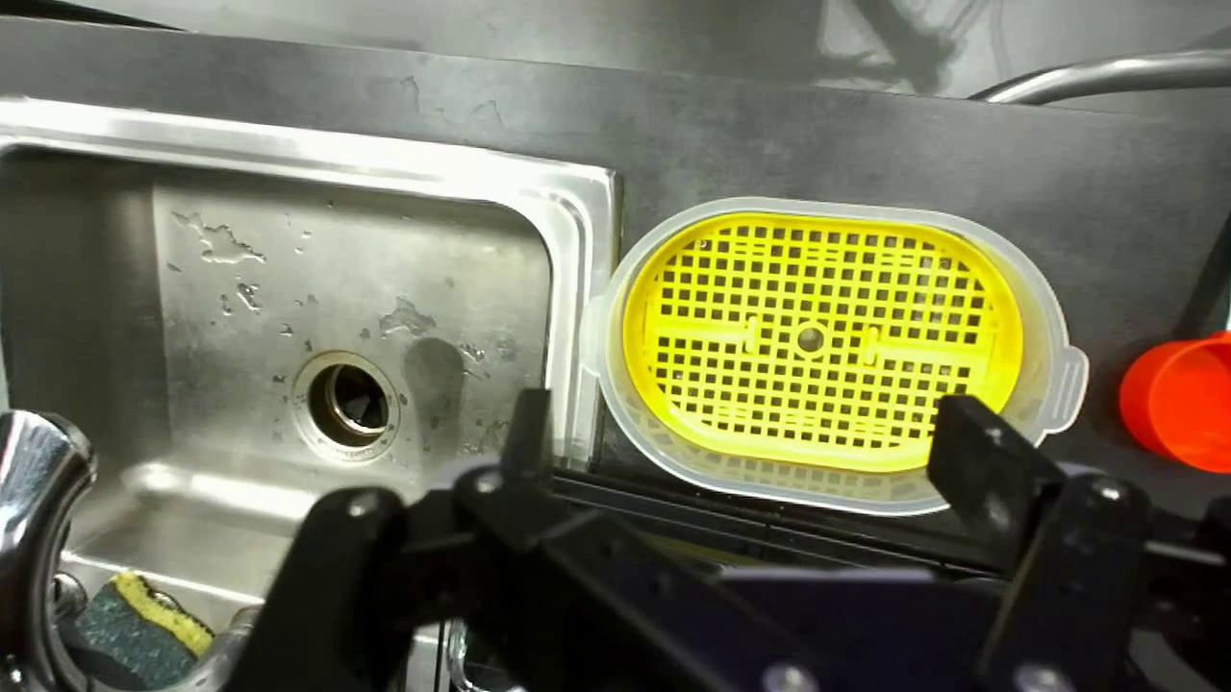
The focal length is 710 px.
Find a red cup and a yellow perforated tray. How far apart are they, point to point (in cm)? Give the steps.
Red cup: pixel (1177, 381), depth ~ 41.0 cm
Yellow perforated tray: pixel (814, 323), depth ~ 44.3 cm
Difference in the image plane ~ 20.4 cm
Depth difference = 44.3 - 41.0 = 3.3 cm
Total distance = sqrt(difference in the image plane**2 + depth difference**2) = sqrt(20.4**2 + 3.3**2) = 20.7 cm
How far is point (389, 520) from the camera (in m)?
0.104
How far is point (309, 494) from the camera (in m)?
0.707
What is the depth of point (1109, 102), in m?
0.490
